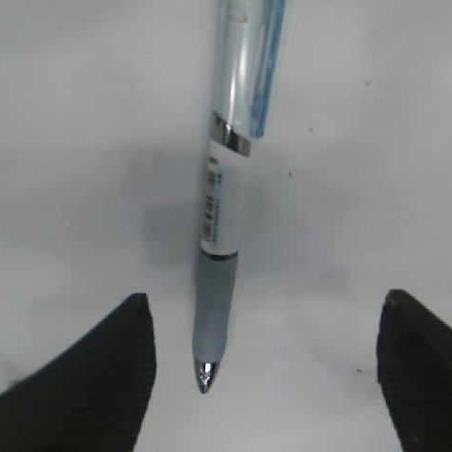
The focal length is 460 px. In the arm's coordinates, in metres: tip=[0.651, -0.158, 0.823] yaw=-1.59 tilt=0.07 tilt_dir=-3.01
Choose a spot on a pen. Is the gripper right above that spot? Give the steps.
Pen: at (221, 217)
Where the gripper would land: (260, 236)
Error right in the image ≈ -0.012 m
Error up in the image ≈ 0.013 m
Image right, in the arm's axes = (cos(yaw), sin(yaw)) = (cos(-1.59), sin(-1.59)) = (-0.019, -1.000)
Image up, in the arm's axes = (-sin(yaw), cos(yaw)) = (1.000, -0.019)
Move = error right · image right + error up · image up = -0.012 · (-0.019, -1.000) + 0.013 · (1.000, -0.019) = (0.013, 0.012) m
New position = tip + move = (0.651, -0.158) + (0.013, 0.012) = (0.664, -0.146) m
Distance to move = √(0.013² + 0.012²) = 0.018 m
Lined up (within 0.02 m)? 0.018 < 0.02, so yes
